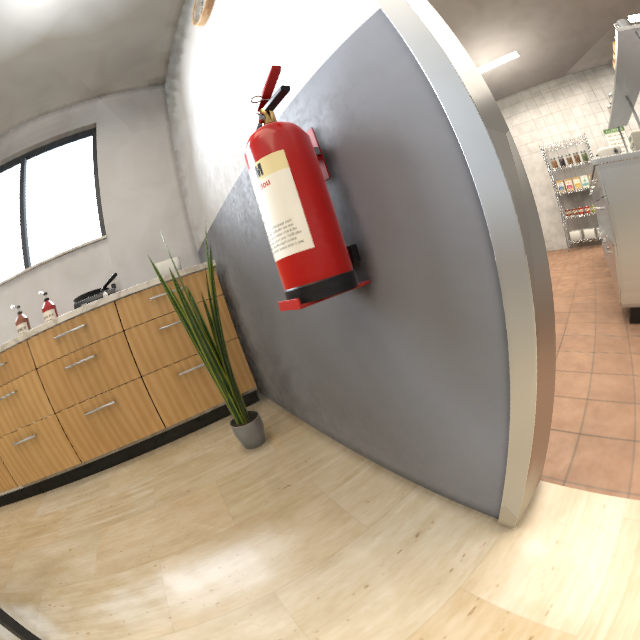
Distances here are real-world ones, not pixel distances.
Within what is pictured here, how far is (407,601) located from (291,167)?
898mm

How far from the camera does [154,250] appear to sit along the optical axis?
1825 millimetres

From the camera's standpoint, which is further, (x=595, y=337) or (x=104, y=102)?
(x=104, y=102)

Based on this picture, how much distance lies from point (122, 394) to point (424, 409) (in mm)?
1426

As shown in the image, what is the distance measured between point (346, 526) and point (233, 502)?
0.432 m

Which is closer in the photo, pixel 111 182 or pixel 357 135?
pixel 357 135

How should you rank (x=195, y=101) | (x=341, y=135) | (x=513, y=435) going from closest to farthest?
1. (x=513, y=435)
2. (x=341, y=135)
3. (x=195, y=101)

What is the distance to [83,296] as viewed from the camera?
49.03 inches

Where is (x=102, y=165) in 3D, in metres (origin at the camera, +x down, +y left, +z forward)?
(-1.279, 1.801, 1.514)

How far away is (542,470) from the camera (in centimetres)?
46.7

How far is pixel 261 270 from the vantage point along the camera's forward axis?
1.043 metres

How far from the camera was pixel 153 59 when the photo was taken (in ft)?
4.246

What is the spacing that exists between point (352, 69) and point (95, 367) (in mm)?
1602

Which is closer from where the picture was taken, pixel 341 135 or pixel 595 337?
pixel 341 135

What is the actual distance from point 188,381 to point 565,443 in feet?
5.509

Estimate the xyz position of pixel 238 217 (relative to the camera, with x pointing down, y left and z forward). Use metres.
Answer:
(-0.430, 0.342, 1.065)

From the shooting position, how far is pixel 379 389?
0.683 meters

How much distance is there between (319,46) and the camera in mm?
397

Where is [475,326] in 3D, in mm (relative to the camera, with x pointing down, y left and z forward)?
(11, -256, 404)

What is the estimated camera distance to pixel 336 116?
46.5cm

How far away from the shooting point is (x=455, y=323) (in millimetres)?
436

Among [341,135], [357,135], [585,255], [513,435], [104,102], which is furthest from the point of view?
[585,255]

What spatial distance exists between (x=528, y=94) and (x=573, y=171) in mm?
1595
